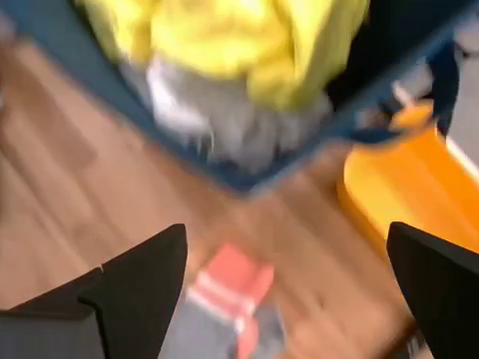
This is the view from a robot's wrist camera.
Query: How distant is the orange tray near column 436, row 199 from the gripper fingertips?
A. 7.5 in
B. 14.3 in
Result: B.
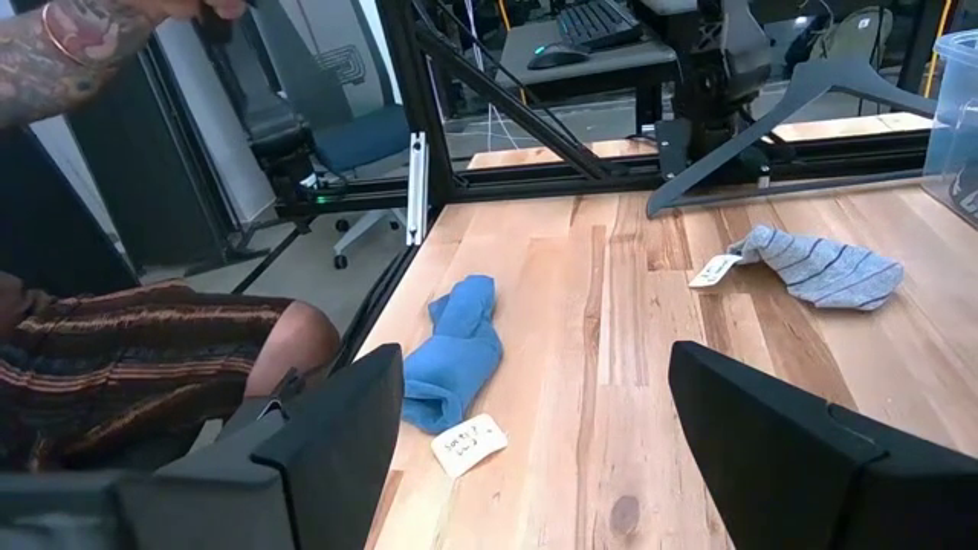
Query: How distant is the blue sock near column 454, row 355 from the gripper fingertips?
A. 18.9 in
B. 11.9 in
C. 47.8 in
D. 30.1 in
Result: B.
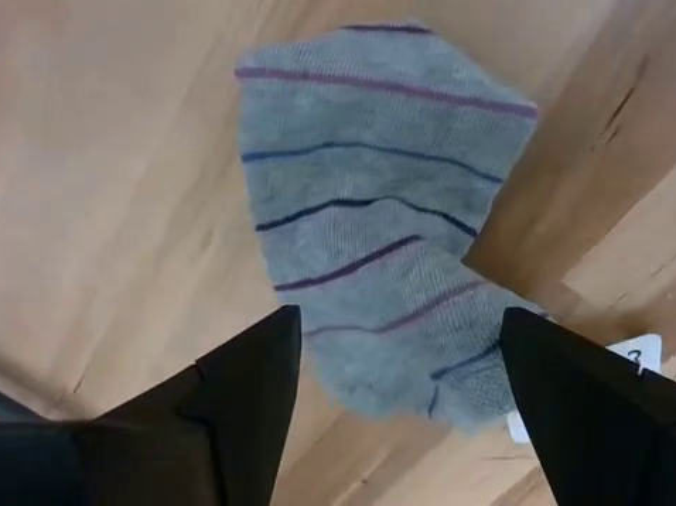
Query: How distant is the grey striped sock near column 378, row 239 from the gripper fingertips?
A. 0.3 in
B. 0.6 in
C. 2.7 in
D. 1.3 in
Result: D.
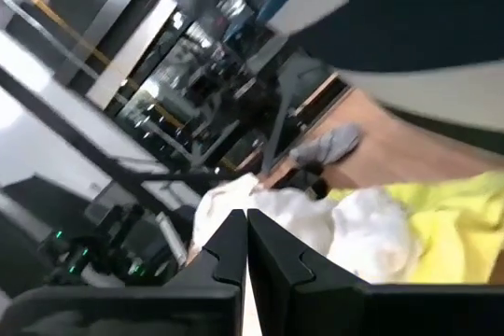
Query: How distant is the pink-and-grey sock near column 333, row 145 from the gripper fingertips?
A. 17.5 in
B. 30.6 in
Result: A.
